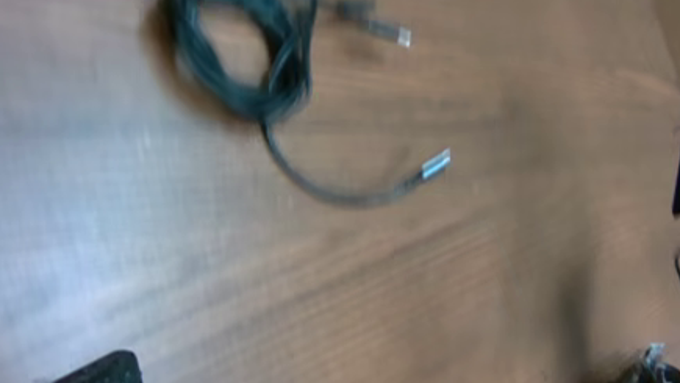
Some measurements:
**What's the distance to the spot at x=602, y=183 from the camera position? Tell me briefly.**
59.9 centimetres, roughly.

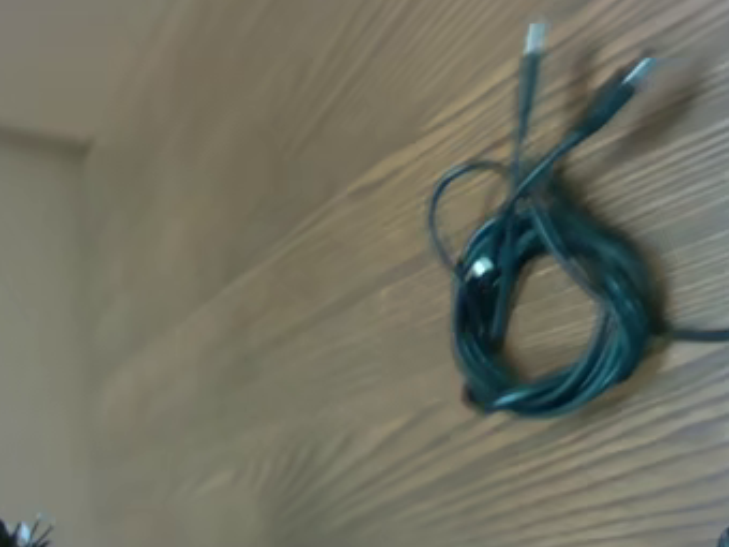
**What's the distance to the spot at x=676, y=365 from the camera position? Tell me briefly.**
28.3 centimetres, roughly.

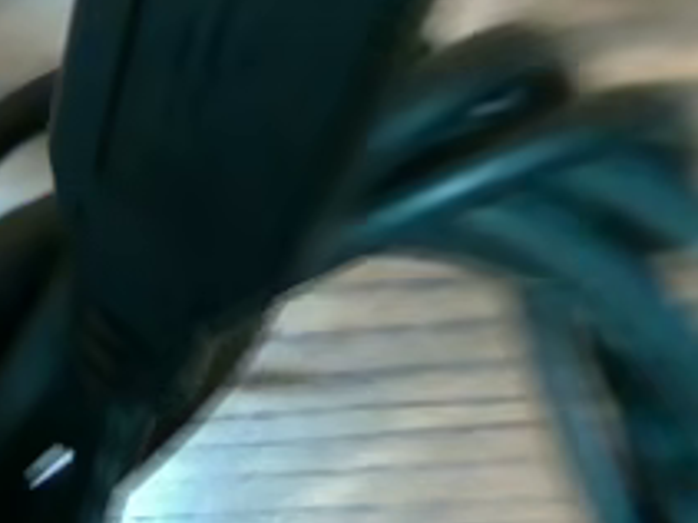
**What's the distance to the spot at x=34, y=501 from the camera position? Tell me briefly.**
8.8 centimetres, roughly.

